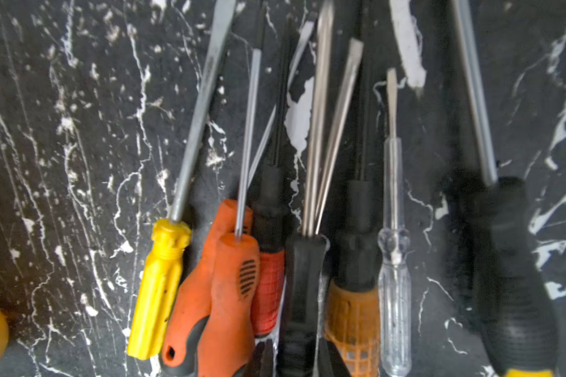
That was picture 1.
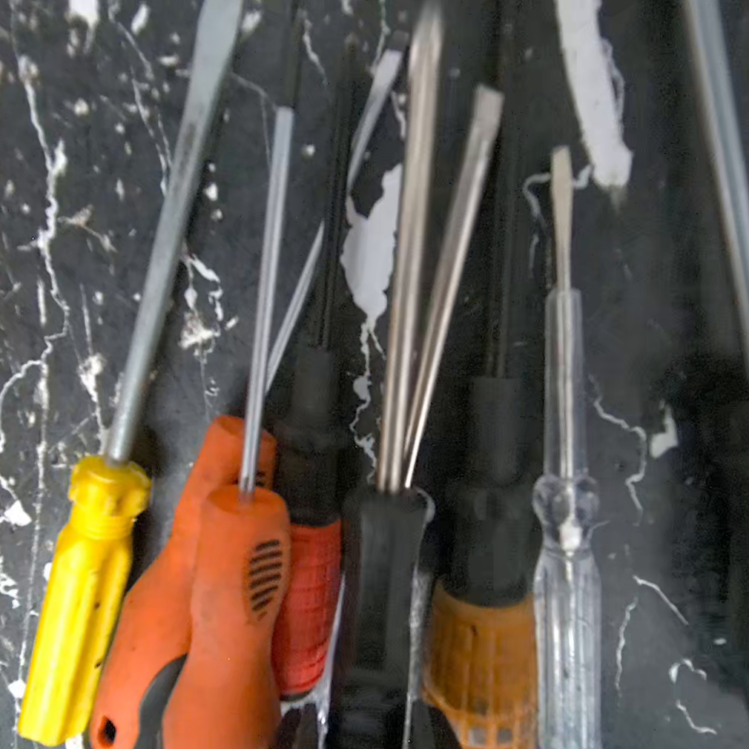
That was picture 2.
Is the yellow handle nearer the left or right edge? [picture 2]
left
